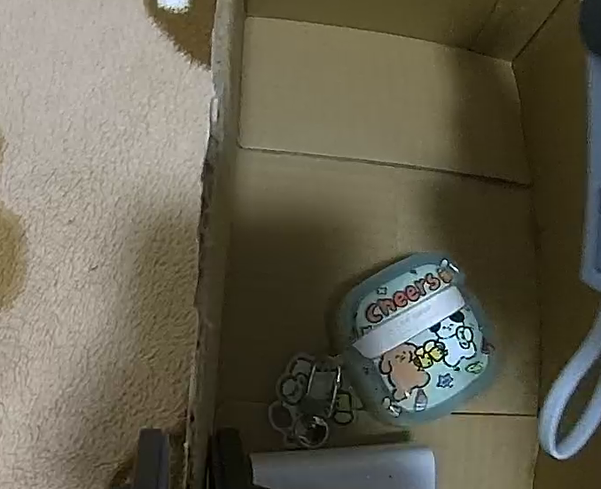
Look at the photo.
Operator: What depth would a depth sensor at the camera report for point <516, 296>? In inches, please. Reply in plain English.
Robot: It's about 8.6 inches away.
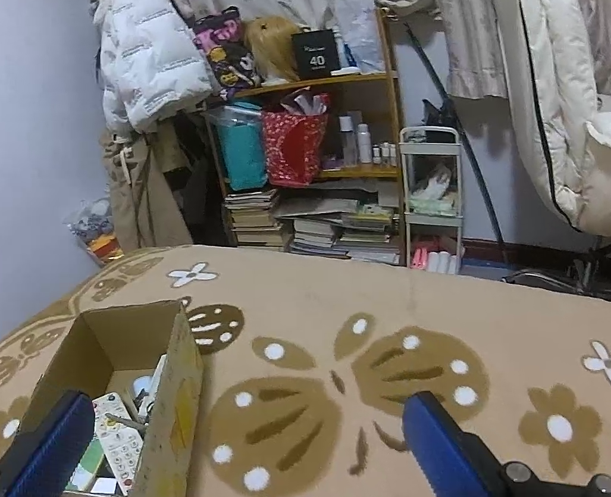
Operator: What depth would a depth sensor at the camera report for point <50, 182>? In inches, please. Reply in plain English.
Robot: It's about 47.7 inches away.
